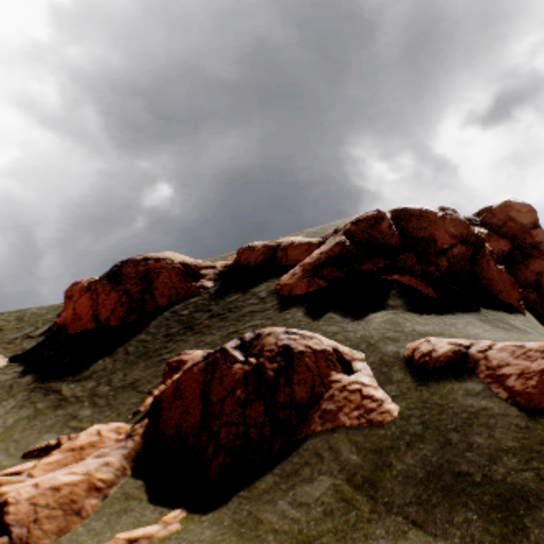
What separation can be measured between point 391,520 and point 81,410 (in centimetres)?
1269

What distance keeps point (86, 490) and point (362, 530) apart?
653cm

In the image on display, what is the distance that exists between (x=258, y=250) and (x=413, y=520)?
719 inches

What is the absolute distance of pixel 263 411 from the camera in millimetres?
14033

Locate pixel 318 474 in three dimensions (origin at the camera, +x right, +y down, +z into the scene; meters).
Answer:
(1.14, 4.67, 12.01)

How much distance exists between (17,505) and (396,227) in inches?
725

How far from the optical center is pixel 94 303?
90.5 feet

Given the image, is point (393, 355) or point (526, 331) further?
point (526, 331)

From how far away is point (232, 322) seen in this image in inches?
859

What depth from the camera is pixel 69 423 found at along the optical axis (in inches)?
727

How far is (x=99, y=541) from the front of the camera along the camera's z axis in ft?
37.8

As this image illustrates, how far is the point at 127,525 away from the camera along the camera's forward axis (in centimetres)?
1200

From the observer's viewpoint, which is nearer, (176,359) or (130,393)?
(176,359)

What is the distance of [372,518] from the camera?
33.9ft

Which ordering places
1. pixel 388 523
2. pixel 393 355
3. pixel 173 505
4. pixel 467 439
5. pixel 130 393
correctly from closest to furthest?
1. pixel 388 523
2. pixel 467 439
3. pixel 173 505
4. pixel 393 355
5. pixel 130 393

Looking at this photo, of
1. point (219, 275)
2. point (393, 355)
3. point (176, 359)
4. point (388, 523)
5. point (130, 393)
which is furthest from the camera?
point (219, 275)

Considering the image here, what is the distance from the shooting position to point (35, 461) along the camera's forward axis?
16022mm

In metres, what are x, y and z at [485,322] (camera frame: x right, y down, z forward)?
(8.22, 2.00, 18.91)

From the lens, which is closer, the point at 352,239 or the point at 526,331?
the point at 526,331

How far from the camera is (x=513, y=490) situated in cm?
971

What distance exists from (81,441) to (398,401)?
9.09 m

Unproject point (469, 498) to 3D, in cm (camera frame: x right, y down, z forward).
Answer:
(399, 460, 996)

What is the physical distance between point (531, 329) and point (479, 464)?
11.9 metres
